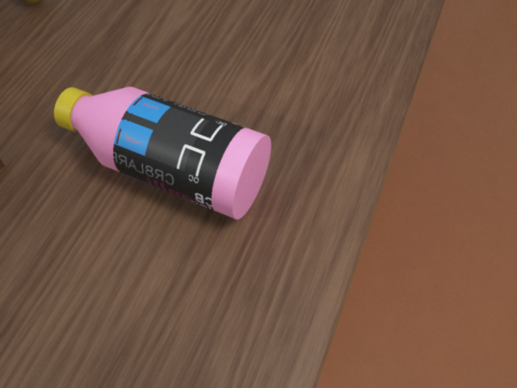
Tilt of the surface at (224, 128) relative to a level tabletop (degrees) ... 18 deg
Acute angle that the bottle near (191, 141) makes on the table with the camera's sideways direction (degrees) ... 25 deg
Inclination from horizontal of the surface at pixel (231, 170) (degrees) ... 34 deg
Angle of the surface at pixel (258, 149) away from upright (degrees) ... 0 deg
